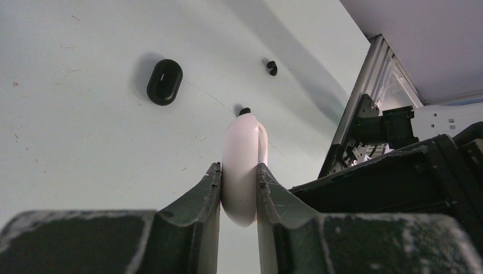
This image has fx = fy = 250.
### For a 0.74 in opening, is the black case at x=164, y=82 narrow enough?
no

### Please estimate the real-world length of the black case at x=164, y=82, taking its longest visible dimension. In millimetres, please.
around 65 mm

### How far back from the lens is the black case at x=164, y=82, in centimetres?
It's 32.8 cm away.

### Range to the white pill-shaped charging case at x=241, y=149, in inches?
Estimated at 5.3 in.

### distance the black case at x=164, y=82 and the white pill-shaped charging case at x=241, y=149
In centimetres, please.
About 23.3 cm, straight-line.

